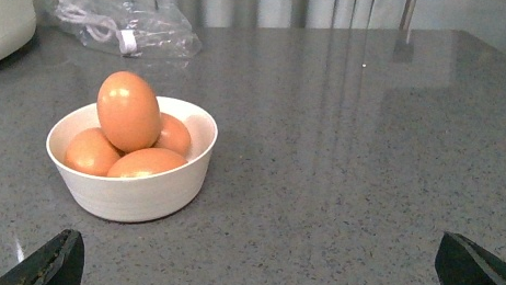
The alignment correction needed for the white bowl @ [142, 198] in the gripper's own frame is 5.6 cm to the left and 9.7 cm down.
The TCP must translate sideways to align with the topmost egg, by 6.9 cm to the left.
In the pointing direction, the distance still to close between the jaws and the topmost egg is 18.9 cm.
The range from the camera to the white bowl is 27.6 cm.
